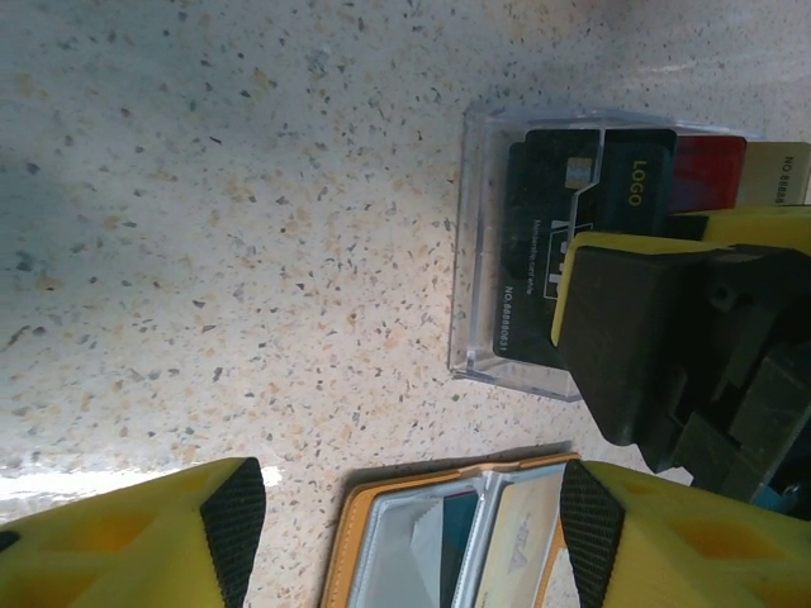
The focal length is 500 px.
> Suppose a tracker confused the two and placed the beige credit card at (776, 174) at the black credit card at (553, 165)'s location. In the image, is its error toward the right or left?
Left
> Suppose the black credit card at (553, 165) is rotated so it points at the beige credit card at (776, 174). Does it then point right or left in the camera's view?
Right
